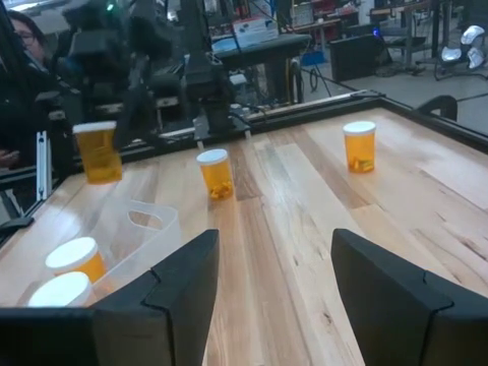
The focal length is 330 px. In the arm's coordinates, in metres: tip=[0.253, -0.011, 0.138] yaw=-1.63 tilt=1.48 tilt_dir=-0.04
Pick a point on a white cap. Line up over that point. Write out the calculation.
White cap: pixel (66, 290)
Going straight down, the gripper lands: below the picture
Gap right in the picture ≈ -0.165 m
Gap up in the picture ≈ 0.102 m
Picture right, in the arm's axes = (cos(yaw), sin(yaw)) = (cos(-1.63), sin(-1.63)) = (-0.059, -0.998)
Picture up, in the arm's axes = (-sin(yaw), cos(yaw)) = (0.998, -0.059)
Move = gap right · picture right + gap up · picture up = -0.165 · (-0.059, -0.998) + 0.102 · (0.998, -0.059) = (0.112, 0.159) m
Target = tip + move = (0.253, -0.011) + (0.112, 0.159) = (0.365, 0.148) m
Length of the move = √(0.112² + 0.159²) = 0.194 m
Lined up before the move (within 0.02 m)? 0.194 ≥ 0.02, so no
